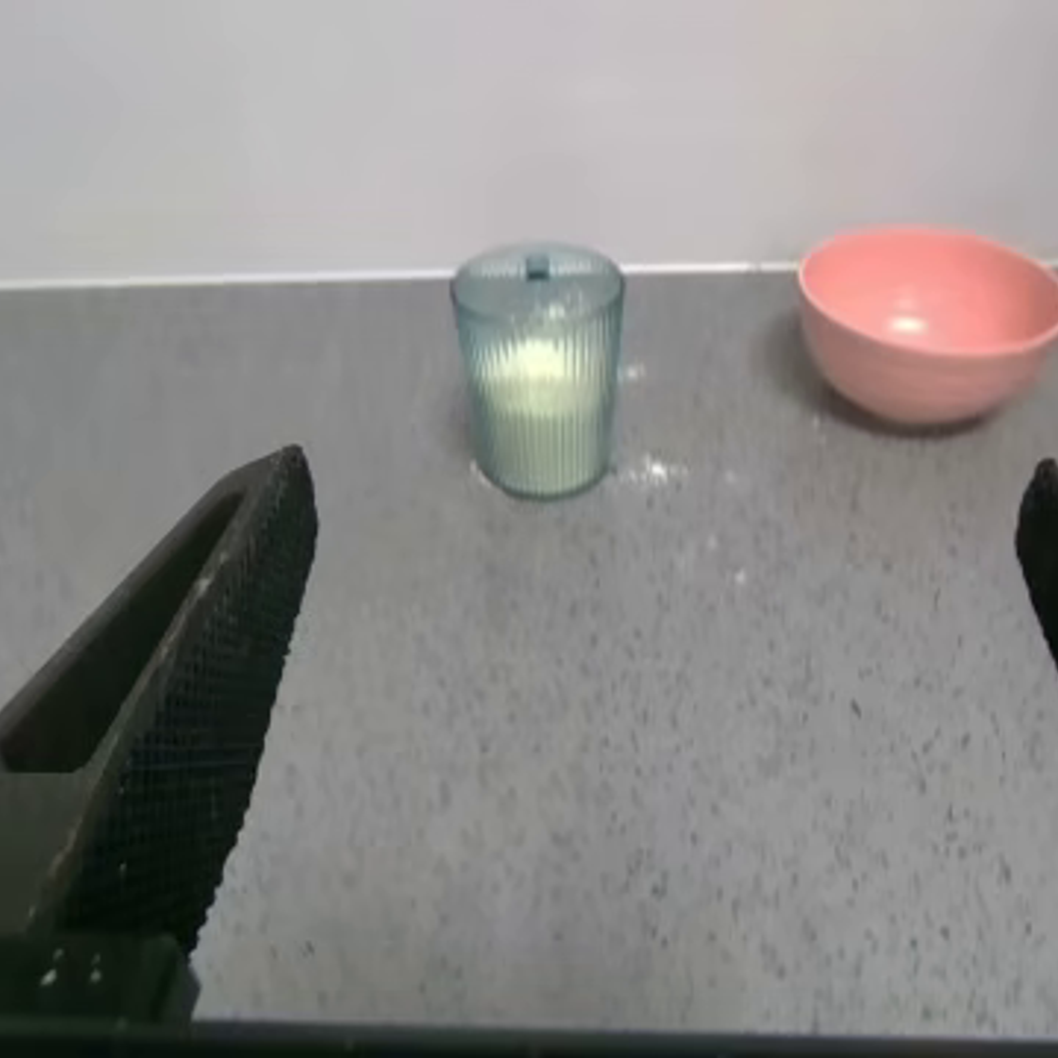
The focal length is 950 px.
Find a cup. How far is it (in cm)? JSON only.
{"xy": [539, 371], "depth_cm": 45.0}
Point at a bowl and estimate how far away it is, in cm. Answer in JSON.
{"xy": [936, 324], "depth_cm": 57.4}
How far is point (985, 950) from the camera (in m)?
0.32
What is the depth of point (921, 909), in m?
0.33
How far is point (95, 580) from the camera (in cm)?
46.2
